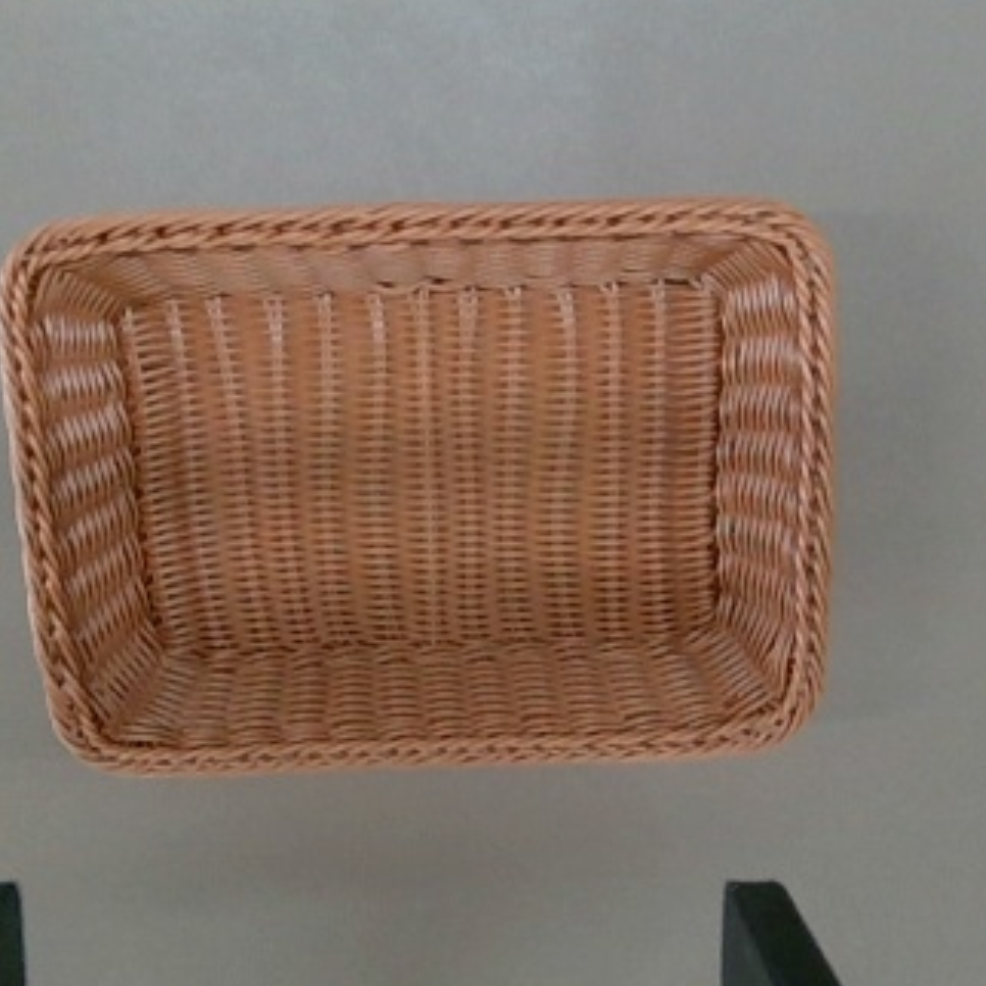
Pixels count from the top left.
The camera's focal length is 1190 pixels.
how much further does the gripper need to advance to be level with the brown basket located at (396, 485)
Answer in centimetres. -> 39.5 cm
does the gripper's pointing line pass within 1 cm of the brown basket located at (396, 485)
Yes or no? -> No
